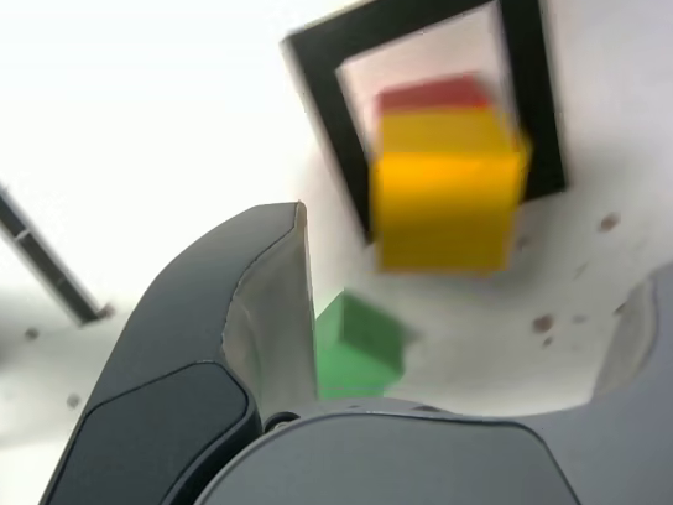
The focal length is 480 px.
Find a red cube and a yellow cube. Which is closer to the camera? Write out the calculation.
Red cube: pixel (434, 95), depth ≈ 18.3 cm
Yellow cube: pixel (449, 197), depth ≈ 13.9 cm
Comparison: 13.9 < 18.3
Answer: yellow cube
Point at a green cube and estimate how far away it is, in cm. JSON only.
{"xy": [356, 343], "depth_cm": 23.7}
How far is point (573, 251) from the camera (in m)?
0.23
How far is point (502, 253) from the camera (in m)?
0.15
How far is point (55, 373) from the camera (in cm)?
33.6
